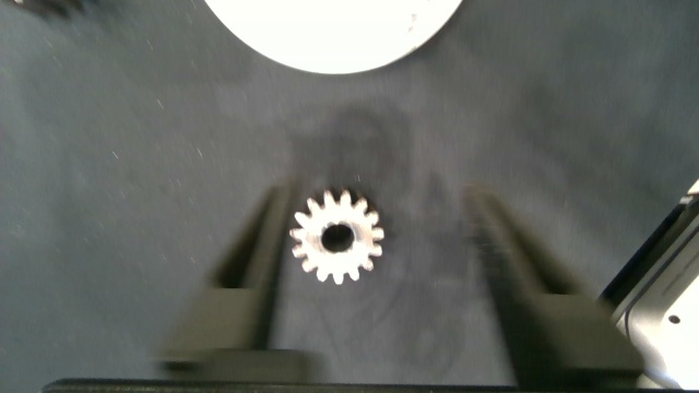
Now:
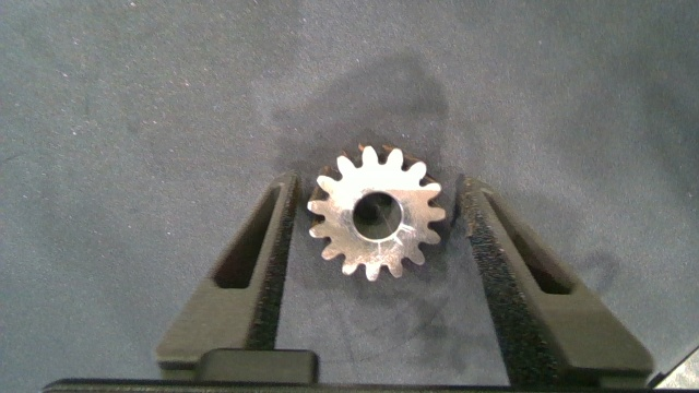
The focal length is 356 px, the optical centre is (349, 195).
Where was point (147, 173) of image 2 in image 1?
[175, 218]
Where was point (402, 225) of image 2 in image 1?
[355, 243]
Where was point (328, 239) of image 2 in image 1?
[305, 257]
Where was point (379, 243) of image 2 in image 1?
[341, 257]
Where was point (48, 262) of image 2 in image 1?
[106, 288]
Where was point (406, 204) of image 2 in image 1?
[356, 229]
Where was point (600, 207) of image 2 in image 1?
hidden
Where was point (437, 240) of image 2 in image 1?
[380, 253]
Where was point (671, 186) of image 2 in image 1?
[551, 198]
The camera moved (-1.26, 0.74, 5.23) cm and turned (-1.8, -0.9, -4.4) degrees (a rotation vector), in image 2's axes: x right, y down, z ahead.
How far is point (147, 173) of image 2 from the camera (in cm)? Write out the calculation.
In image 1: (175, 218)
Lens distortion: small
Without the rotation = (175, 218) rotated by (1.8, 0.9, 4.4) degrees = (181, 194)
Shift in x = 181 − 147 = 34 px
Pixels from centre = 181 − 349 = -168 px
Depth = (focal length × move right − pixels from centre × move ahead) / shift = (356 × (-1.26) − (-168) × 5.23) / 34 = (-448.56 − (-878.64)) / 34 = 430.08 / 34 = 12.6 cm
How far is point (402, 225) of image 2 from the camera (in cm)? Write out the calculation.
In image 1: (355, 243)
Lens distortion: small
Without the rotation = (355, 243) rotated by (1.8, 0.9, 4.4) degrees = (357, 232)
Shift in x = 357 − 402 = -45 px
Pixels from centre = 357 − 349 = 8 px
Depth = (focal length × move right − pixels from centre × move ahead) / shift = (356 × (-1.26) − 8 × 5.23) / (-45) = (-448.56 − 41.84) / (-45) = -490.4 / (-45) = 10.9 cm
